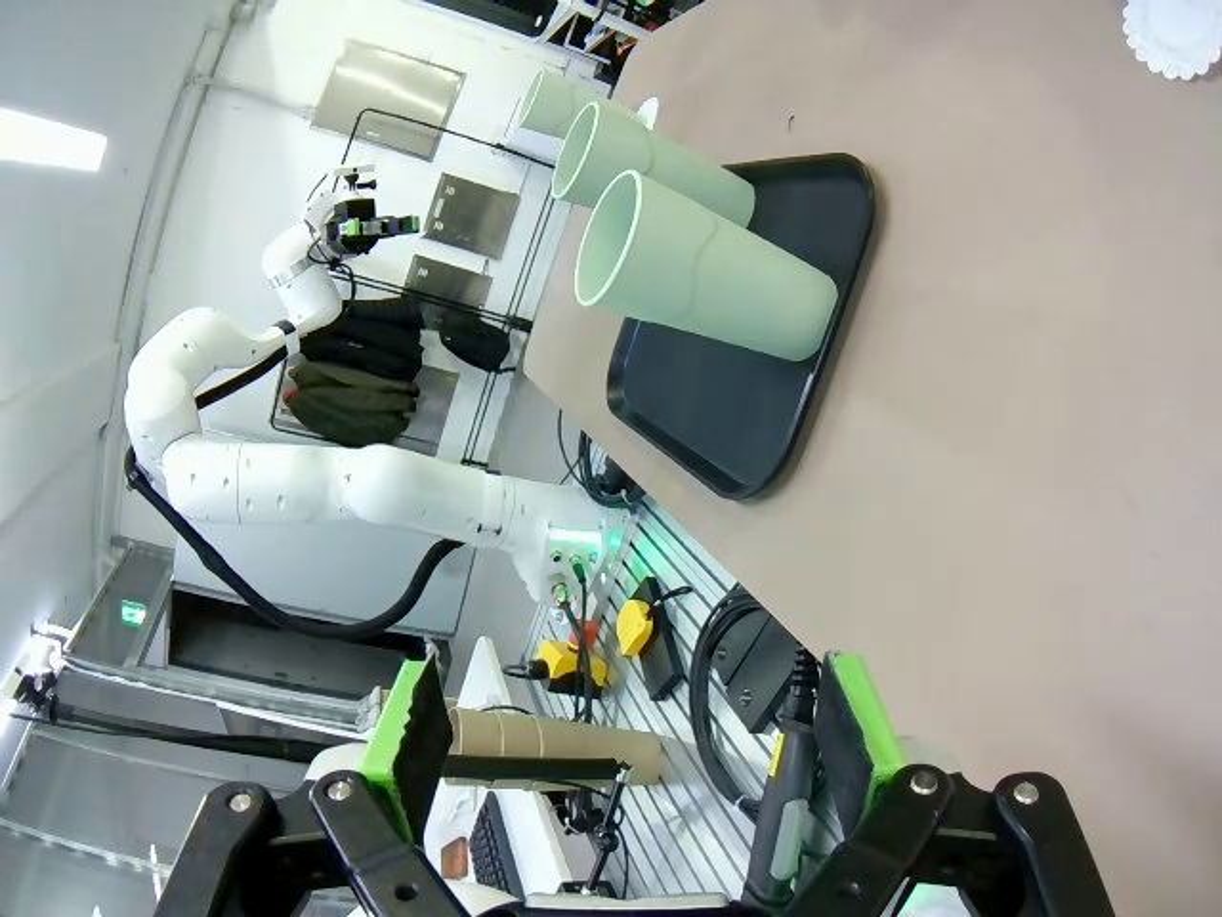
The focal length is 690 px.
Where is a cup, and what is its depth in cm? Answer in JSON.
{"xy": [659, 258], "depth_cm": 37.1}
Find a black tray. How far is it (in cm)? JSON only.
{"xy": [718, 405], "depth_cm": 55.0}
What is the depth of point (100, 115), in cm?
228.5
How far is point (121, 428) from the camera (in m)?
3.794
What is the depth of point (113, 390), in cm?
347.6
